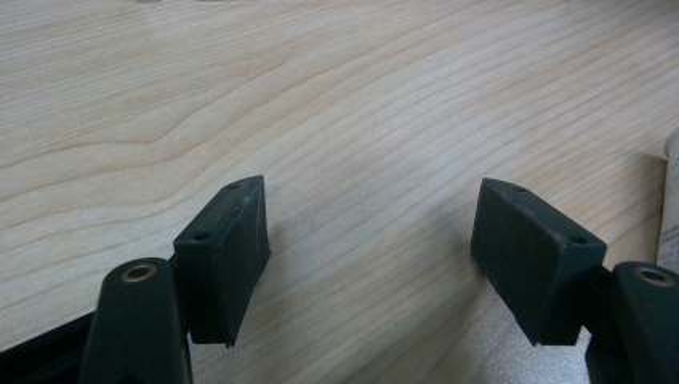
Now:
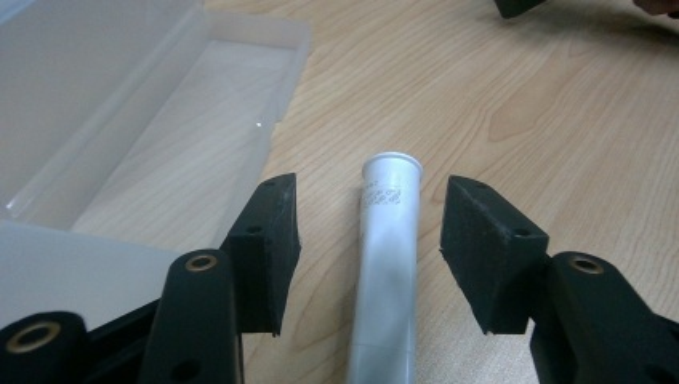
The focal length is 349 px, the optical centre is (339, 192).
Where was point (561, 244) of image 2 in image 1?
out of view
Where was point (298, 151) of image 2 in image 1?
[557, 88]
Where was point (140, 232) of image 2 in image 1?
[370, 144]
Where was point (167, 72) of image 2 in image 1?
out of view
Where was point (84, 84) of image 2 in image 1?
out of view
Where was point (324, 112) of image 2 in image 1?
[589, 46]
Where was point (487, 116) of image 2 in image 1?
out of view
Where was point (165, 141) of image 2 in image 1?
[394, 44]
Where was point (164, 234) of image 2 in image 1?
[397, 152]
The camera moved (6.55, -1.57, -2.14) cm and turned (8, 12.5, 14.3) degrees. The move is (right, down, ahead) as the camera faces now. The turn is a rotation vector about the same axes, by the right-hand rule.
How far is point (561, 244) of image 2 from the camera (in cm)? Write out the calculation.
In image 1: out of view, so can't triangulate
Depth by eye ~ 15.5 cm
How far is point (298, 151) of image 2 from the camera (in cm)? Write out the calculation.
In image 1: (557, 88)
Lens distortion: small
Without the rotation = (557, 88) rotated by (-8, -12.5, -14.3) degrees = (436, 111)
Parallax in x = 436 - 298 = 138 px
Pixels from centre = 436 - 339 = 97 px
Depth = (focal length * move right - pixels from centre * move ahead) / parallax = (349 * 6.55 - 97 * (-2.14)) / 138 = (2285.95 - (-207.58)) / 138 = 2493.53 / 138 = 18.1 cm
